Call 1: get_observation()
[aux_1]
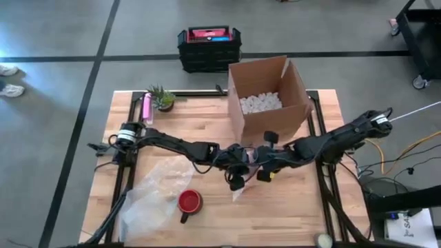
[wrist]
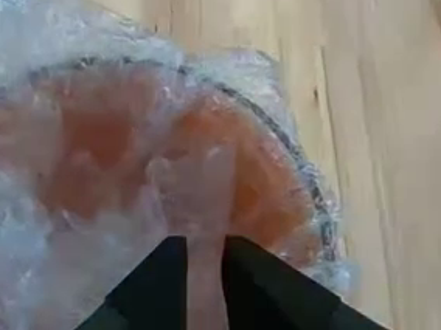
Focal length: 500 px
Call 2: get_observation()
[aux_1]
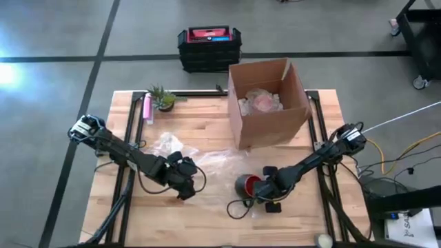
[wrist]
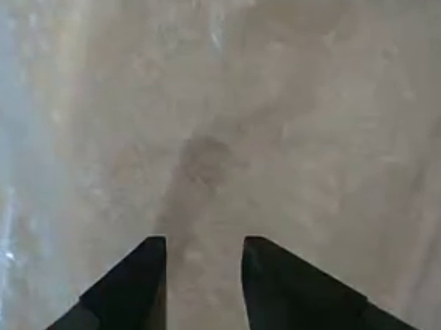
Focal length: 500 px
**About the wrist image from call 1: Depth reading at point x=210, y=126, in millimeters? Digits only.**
114

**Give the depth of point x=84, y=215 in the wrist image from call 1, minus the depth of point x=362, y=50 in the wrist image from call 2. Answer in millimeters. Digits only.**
-88

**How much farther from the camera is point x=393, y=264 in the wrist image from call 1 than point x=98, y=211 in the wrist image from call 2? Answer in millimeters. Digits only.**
66

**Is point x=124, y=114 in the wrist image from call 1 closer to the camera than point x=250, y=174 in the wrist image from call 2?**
yes

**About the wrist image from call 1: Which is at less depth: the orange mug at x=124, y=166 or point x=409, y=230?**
orange mug at x=124, y=166

